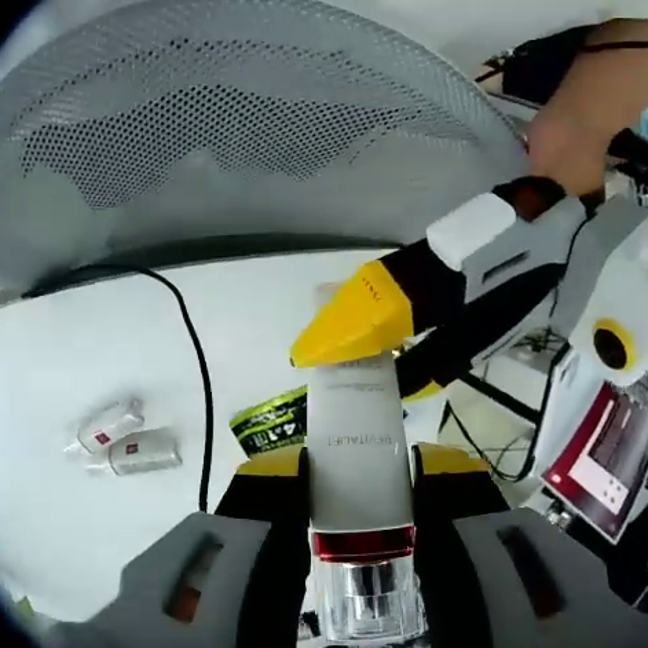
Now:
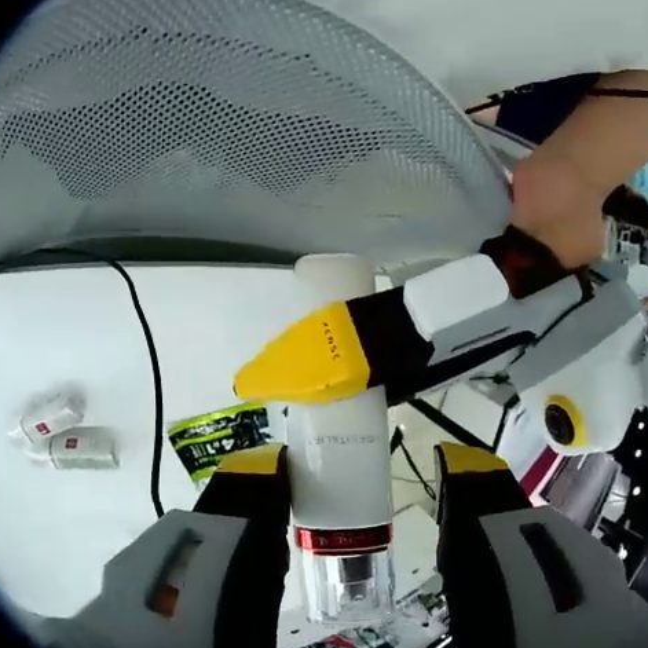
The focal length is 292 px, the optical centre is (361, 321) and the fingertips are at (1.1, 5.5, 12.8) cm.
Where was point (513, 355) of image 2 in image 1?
[551, 301]
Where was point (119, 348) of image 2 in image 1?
[167, 352]
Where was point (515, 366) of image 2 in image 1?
[556, 313]
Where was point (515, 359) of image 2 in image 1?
[553, 306]
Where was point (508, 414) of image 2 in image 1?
[554, 372]
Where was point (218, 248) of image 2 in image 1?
[250, 241]
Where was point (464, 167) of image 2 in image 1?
[482, 133]
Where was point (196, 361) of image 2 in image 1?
[247, 352]
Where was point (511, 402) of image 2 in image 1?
[556, 358]
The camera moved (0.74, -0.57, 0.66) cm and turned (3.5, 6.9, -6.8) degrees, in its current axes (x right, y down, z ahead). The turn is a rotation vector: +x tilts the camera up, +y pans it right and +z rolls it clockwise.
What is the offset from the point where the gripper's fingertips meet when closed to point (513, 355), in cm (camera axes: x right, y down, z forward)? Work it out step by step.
In image 1: (551, 301)
Lens distortion: too large to triangulate
Depth ≈ 13.7 cm
Right of the camera ≈ 8.0 cm
Down from the camera ≈ 1.8 cm
From the fingertips = (right, down, depth) - fingertips = (8.0, 1.8, 13.7) - (1.1, 5.5, 12.8) = (6.9, -3.7, 0.9) cm
Is that point where the fingertips would close? no
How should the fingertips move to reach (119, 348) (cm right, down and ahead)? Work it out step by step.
In image 1: (167, 352)
Lens distortion: too large to triangulate
Depth ≈ 18.7 cm
Right of the camera ≈ -21.0 cm
Down from the camera ≈ 2.4 cm
From the fingertips = (right, down, depth) - fingertips = (-21.0, 2.4, 18.7) - (1.1, 5.5, 12.8) = (-22.1, -3.1, 5.9) cm
Is that point where the fingertips would close? no
